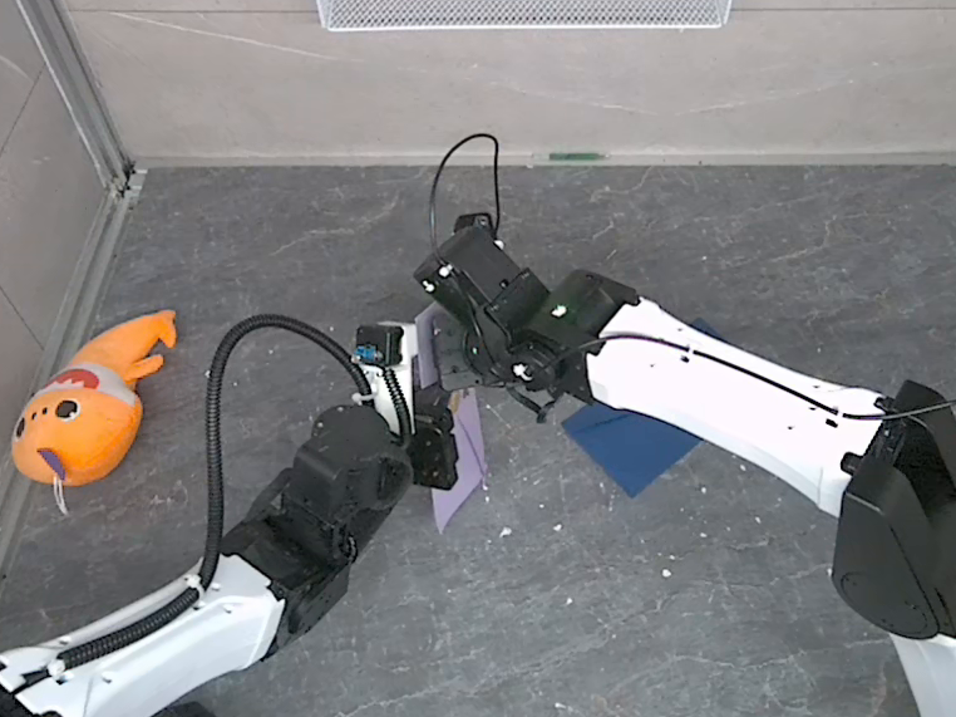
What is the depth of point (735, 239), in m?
1.151
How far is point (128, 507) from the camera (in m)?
0.928
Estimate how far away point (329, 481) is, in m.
0.620
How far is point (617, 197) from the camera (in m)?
1.202
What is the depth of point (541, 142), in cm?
124.6
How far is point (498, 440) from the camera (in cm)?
97.1
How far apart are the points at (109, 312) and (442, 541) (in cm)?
49.6
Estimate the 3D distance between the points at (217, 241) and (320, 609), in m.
0.617
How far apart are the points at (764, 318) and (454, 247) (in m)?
0.544
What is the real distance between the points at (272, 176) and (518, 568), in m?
0.614
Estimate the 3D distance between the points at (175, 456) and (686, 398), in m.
0.623
